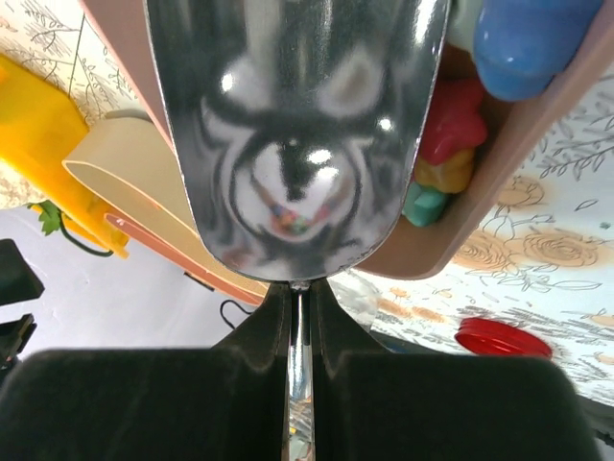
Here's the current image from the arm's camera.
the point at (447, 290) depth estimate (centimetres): 25
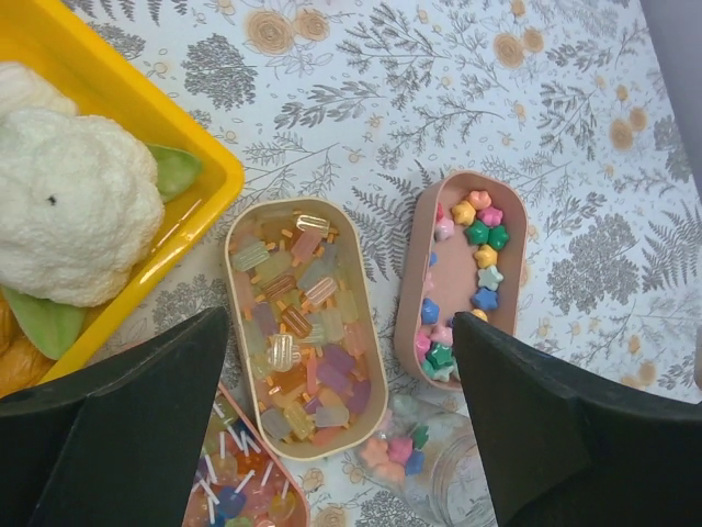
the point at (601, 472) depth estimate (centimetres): 6
